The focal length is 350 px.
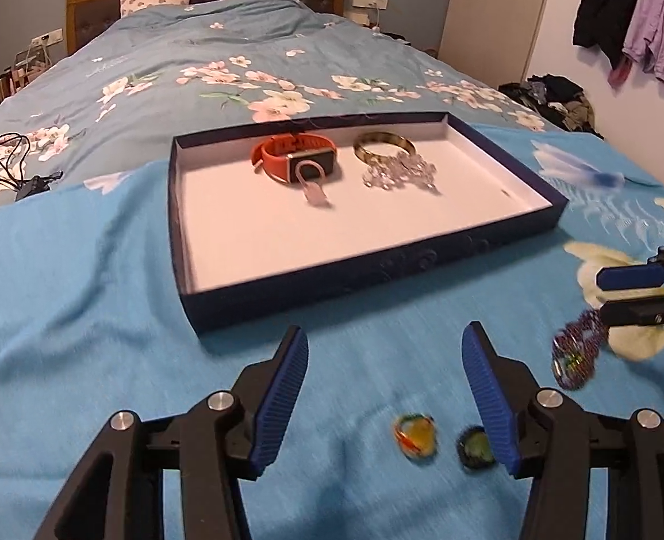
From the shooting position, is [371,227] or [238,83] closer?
[371,227]

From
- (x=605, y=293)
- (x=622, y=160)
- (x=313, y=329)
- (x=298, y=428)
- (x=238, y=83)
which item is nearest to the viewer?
(x=298, y=428)

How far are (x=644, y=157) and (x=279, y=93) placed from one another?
163.4 centimetres

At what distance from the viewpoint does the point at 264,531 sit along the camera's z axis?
0.375ft

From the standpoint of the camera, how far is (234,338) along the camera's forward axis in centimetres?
18.3

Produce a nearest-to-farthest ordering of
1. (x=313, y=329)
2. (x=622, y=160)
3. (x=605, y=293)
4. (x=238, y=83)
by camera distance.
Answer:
1. (x=313, y=329)
2. (x=605, y=293)
3. (x=622, y=160)
4. (x=238, y=83)

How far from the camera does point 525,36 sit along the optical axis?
152.5 centimetres

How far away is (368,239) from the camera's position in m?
0.24

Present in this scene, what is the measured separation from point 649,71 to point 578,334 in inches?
66.78

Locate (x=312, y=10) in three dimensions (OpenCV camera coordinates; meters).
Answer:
(-0.170, -1.480, 1.652)

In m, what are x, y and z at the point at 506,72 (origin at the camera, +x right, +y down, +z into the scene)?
(1.064, -1.236, 1.768)

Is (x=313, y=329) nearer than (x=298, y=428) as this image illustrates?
No

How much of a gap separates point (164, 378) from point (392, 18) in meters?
2.67

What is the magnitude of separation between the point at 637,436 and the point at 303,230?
225mm

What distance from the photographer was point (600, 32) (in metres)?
0.97

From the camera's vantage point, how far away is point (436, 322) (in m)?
0.20

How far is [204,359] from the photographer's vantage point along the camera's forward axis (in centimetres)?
17.1

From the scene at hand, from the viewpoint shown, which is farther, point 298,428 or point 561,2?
point 561,2

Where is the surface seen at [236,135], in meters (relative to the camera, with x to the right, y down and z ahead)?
(-0.090, -0.119, 0.299)

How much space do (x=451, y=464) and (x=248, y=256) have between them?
168mm

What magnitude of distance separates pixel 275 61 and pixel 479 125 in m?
0.70

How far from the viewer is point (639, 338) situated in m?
0.18

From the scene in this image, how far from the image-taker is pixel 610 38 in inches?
36.88
